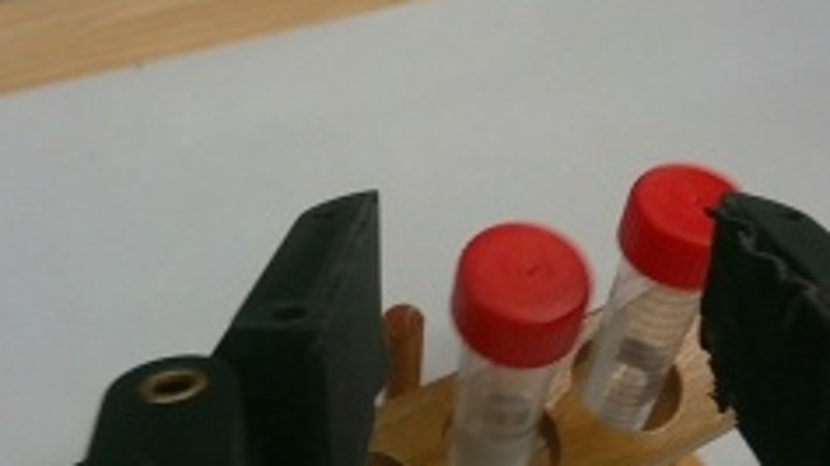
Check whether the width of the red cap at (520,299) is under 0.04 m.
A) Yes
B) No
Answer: A
